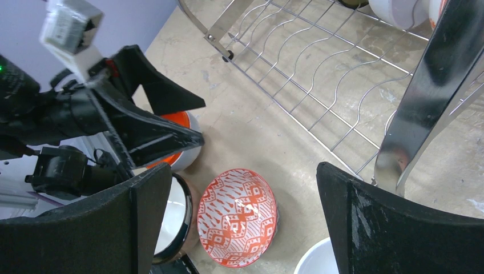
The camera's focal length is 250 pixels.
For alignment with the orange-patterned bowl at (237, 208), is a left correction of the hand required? Yes
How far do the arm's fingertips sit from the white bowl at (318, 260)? Approximately 136 mm
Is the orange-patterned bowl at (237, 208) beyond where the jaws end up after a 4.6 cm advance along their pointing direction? Yes
